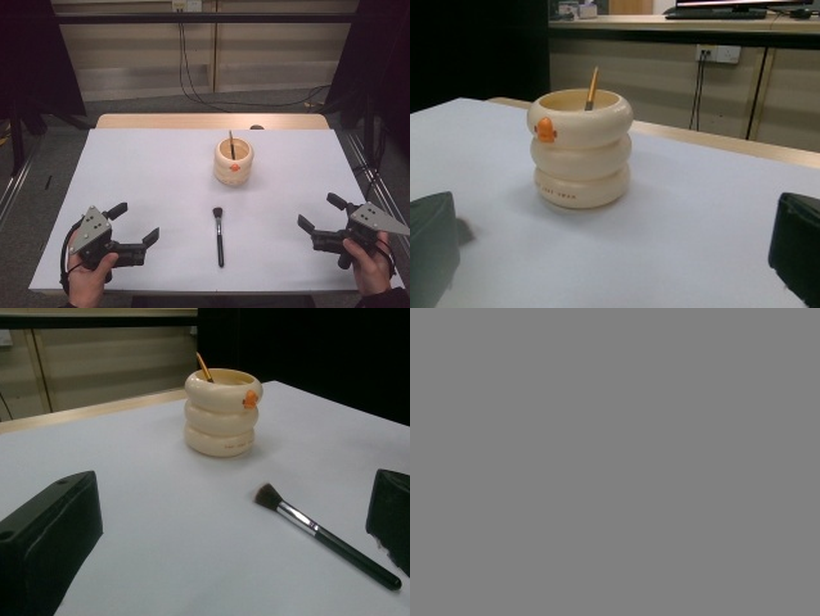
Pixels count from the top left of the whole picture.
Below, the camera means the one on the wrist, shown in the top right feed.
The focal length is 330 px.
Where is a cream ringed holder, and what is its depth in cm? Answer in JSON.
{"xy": [582, 148], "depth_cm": 29.3}
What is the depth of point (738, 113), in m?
1.453
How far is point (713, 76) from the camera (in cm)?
143.5
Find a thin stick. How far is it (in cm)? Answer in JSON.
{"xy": [592, 88], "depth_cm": 34.6}
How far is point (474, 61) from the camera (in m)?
1.379
